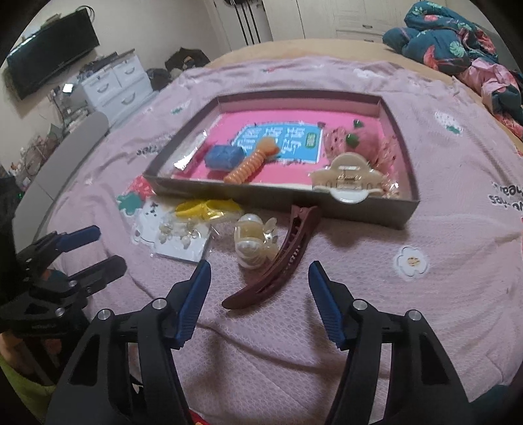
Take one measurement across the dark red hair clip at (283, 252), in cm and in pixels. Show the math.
Real span ≈ 9.9 cm
Edges: (242, 309), (317, 206)
Apparent span = √((317 - 242)² + (309 - 206)²) = 127 px
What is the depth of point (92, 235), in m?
0.169
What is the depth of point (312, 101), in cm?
29.1
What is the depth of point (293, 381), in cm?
10.4
